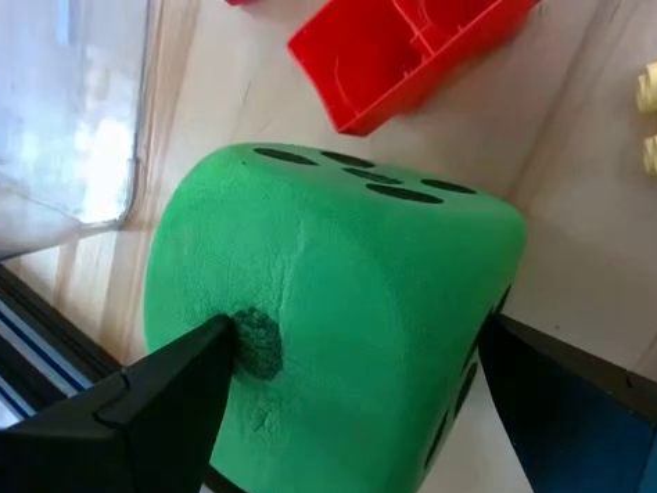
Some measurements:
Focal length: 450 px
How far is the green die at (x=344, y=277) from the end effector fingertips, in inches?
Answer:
~1.2 in.
